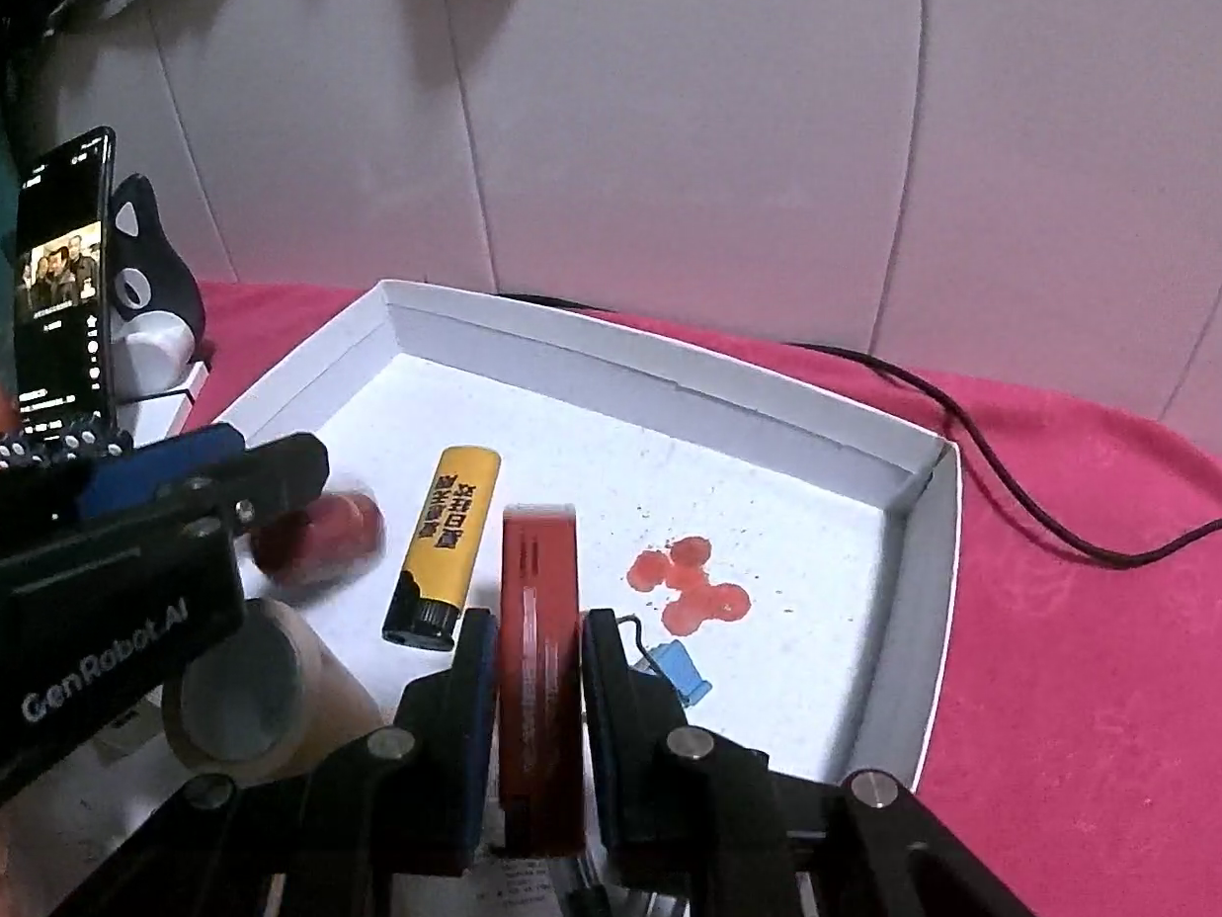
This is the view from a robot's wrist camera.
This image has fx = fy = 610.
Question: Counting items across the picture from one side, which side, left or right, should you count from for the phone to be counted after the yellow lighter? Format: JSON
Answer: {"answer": "right"}

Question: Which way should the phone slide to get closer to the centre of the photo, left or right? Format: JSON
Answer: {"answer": "right"}

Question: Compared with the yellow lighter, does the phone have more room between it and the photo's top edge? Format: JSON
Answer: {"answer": "no"}

